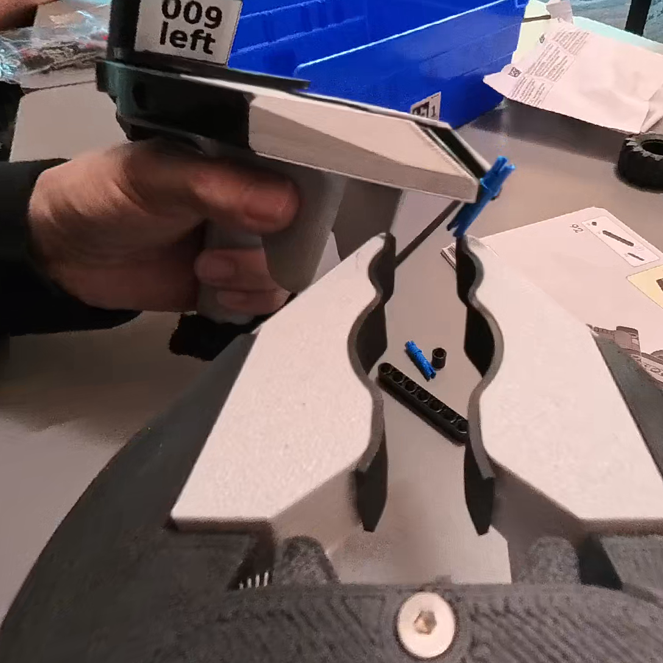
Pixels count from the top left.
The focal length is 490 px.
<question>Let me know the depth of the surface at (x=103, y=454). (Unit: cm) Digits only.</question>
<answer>24.1</answer>
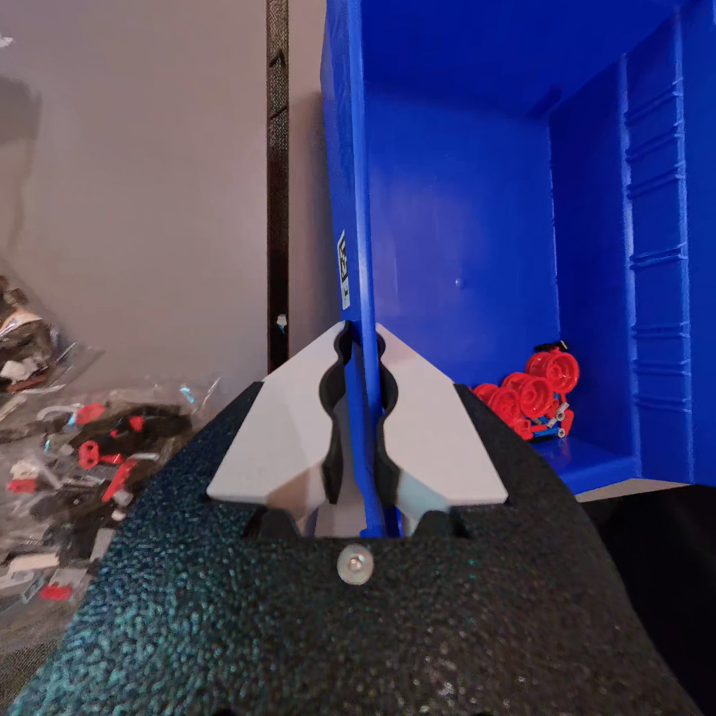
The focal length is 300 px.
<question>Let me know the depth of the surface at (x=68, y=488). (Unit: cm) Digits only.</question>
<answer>18.5</answer>
